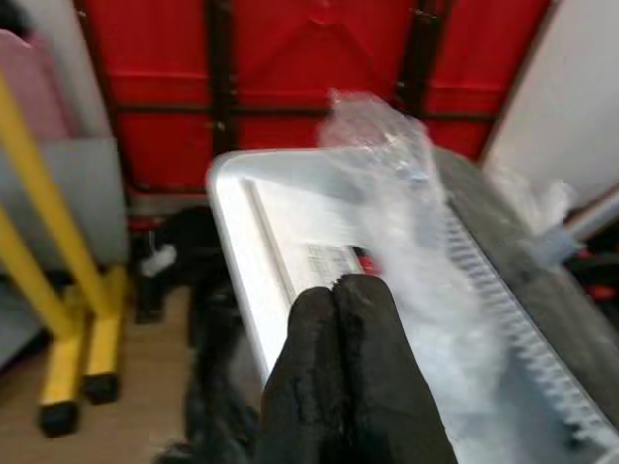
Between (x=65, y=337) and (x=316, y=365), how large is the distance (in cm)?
94.7

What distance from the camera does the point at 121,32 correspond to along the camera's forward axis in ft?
2.386

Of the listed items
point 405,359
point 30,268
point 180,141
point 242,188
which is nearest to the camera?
point 405,359

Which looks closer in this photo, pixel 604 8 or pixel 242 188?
pixel 242 188

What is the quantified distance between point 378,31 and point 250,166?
0.638 meters

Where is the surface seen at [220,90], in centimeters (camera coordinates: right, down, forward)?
(-16.5, -26.5, 75.2)

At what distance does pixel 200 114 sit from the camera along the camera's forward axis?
84.3 centimetres

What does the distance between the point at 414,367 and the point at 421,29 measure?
797mm

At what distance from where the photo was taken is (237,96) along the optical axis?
817 millimetres

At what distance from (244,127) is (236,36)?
188 mm

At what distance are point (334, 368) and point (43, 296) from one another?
2.812ft

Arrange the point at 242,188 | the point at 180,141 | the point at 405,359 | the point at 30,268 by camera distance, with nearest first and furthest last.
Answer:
the point at 405,359 < the point at 242,188 < the point at 30,268 < the point at 180,141

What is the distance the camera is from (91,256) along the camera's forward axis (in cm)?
81.0

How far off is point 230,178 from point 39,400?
0.858 metres

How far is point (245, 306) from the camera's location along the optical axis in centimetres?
18.4

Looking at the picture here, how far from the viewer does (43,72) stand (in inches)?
30.03

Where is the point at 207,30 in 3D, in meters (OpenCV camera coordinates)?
(-0.171, -0.339, 0.676)

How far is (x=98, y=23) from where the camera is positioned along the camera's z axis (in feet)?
2.339

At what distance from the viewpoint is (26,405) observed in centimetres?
82.0

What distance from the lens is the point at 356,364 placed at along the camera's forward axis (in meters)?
0.067

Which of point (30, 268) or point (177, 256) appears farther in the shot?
point (177, 256)

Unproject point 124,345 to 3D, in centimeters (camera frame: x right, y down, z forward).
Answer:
(-41.5, 25.4, 91.2)
